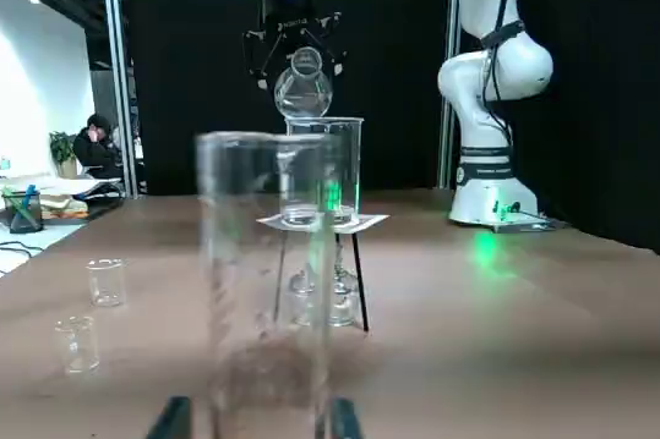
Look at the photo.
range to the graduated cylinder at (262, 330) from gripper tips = 5 cm
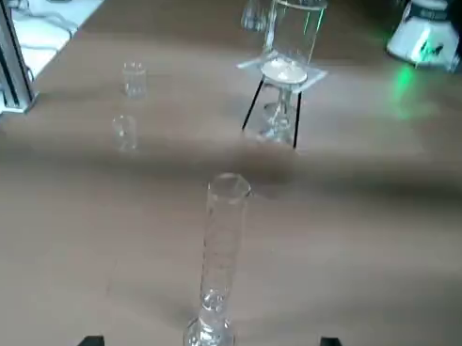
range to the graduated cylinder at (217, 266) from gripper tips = 17 cm
